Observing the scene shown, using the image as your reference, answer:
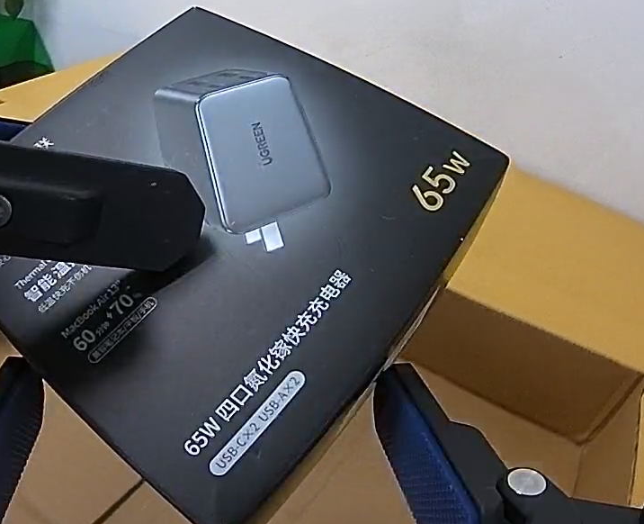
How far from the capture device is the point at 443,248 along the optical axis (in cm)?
10.8

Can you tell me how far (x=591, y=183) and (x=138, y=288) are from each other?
0.859 metres

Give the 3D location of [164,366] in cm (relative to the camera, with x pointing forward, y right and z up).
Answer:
(9.2, -2.7, -1.9)

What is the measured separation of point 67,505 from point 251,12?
843 mm

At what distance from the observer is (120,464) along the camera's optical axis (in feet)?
0.991

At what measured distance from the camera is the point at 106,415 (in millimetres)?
87

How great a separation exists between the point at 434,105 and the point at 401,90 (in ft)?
0.195

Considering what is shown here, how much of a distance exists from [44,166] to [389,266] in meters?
0.064

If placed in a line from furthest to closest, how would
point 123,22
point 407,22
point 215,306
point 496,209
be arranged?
1. point 123,22
2. point 407,22
3. point 496,209
4. point 215,306

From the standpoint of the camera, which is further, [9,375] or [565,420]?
[565,420]

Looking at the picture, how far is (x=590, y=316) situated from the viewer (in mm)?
554

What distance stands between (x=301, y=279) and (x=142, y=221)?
3.2 centimetres

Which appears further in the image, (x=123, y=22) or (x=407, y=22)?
(x=123, y=22)

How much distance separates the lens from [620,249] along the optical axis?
69.7cm

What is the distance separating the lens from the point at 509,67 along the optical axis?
2.537 ft

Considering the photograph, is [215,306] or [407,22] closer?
[215,306]

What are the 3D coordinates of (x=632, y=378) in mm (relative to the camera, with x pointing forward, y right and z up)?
(348, 229, -86)

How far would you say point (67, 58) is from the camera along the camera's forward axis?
108.2 centimetres

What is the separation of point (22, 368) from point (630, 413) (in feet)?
1.282

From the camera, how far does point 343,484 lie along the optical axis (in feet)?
1.082

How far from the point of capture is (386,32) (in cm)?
82.0

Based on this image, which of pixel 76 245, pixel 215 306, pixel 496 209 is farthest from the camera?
pixel 496 209

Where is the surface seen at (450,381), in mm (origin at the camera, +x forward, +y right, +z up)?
(419, 102, -93)
